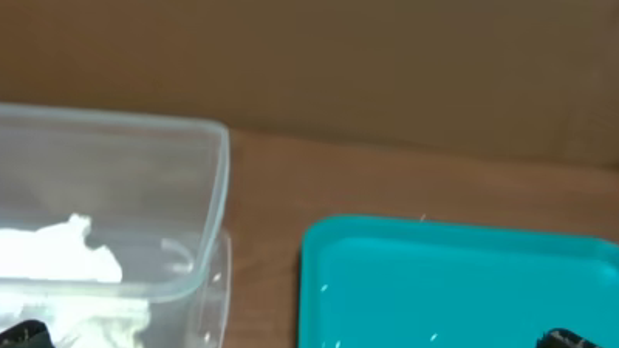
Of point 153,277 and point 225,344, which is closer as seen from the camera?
point 225,344

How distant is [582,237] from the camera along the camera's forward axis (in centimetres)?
45.3

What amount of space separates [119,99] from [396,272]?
1.330 ft

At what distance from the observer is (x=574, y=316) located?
38.1 centimetres

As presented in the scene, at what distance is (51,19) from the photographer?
1.858 ft

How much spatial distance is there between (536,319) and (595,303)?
0.062m

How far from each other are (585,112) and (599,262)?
0.784 feet

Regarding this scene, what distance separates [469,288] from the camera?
395mm

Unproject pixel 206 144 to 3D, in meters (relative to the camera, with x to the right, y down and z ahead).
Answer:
(-0.075, -0.021, 0.365)

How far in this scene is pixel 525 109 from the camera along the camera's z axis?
610mm

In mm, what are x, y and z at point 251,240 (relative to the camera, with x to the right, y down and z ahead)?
(-49, 56, 424)

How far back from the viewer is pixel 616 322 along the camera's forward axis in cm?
38.2

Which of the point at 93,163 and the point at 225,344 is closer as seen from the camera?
the point at 225,344

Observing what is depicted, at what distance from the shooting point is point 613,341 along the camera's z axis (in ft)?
1.190

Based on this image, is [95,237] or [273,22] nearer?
[95,237]

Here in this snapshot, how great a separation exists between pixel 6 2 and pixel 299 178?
39.0cm

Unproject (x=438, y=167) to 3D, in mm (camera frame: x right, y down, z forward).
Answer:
(151, -7, 594)

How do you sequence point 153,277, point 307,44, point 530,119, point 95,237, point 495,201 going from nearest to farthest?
1. point 153,277
2. point 95,237
3. point 495,201
4. point 307,44
5. point 530,119

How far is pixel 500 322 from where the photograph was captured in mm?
365

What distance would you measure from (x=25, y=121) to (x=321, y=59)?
33.2 centimetres

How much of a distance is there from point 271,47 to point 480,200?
11.28 inches

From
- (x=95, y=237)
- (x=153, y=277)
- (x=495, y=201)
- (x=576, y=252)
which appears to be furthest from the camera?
(x=495, y=201)

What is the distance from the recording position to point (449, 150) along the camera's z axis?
2.094 feet
